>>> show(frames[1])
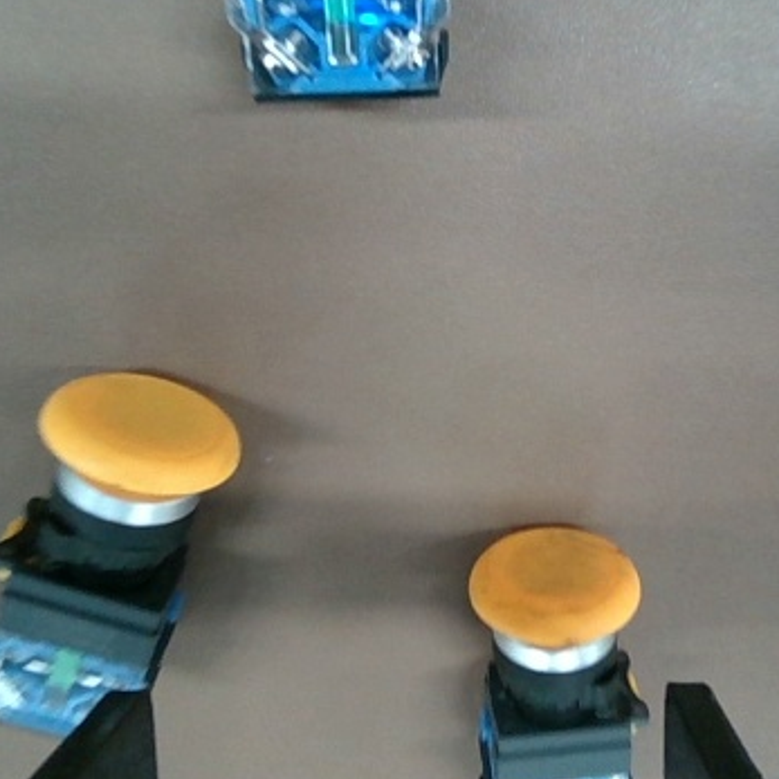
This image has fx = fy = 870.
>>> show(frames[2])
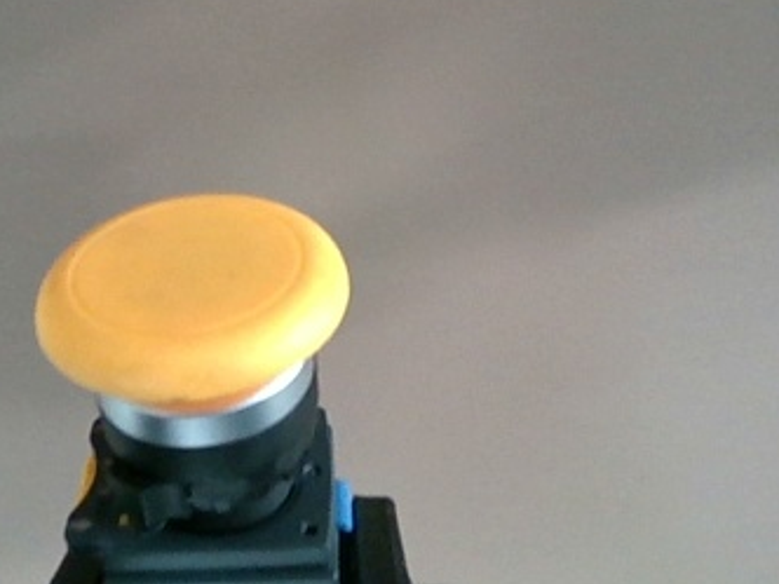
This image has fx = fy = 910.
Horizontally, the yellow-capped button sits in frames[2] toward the left.
